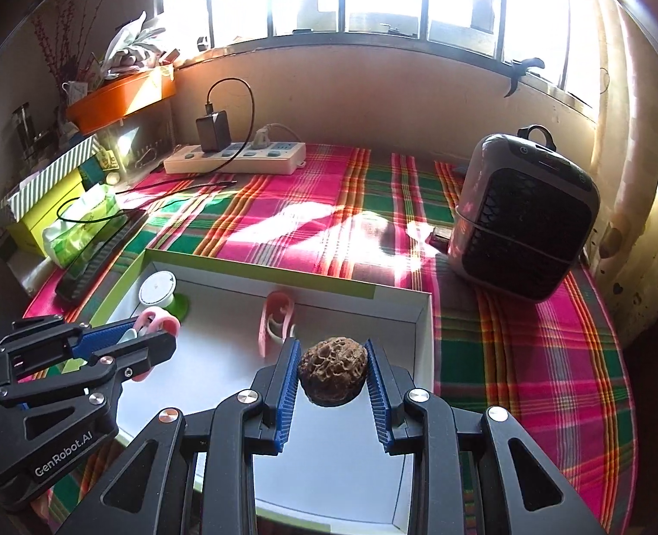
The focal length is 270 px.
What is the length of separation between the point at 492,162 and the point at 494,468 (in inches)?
6.88

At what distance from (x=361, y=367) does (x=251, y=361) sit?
9.7 cm

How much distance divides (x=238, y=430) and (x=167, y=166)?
480 millimetres

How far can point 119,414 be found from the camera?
0.125m

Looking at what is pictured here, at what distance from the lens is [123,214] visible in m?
0.283

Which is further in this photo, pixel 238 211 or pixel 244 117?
pixel 244 117

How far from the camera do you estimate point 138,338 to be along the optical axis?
109mm

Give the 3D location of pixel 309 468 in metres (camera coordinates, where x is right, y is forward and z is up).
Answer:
(-0.011, 0.118, -0.112)

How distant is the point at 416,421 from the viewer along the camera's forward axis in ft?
0.224

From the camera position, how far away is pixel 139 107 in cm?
34.0

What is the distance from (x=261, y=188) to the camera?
33.1 cm

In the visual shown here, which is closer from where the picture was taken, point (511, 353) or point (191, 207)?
point (511, 353)

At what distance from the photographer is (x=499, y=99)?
0.316m

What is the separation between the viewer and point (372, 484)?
11.0 cm

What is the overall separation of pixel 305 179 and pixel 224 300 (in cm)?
21.4

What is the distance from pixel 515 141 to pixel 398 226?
0.507 feet

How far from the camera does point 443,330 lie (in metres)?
0.184

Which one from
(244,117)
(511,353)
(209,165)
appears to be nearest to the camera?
(511,353)

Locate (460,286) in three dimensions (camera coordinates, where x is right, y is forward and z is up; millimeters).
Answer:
(116, 213, -16)

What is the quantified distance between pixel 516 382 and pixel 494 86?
0.446 m

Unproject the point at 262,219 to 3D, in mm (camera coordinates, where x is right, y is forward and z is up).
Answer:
(-71, 279, 52)

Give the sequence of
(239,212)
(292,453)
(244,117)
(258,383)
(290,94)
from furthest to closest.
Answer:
1. (244,117)
2. (290,94)
3. (239,212)
4. (292,453)
5. (258,383)

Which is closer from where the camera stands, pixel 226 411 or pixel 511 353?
pixel 226 411
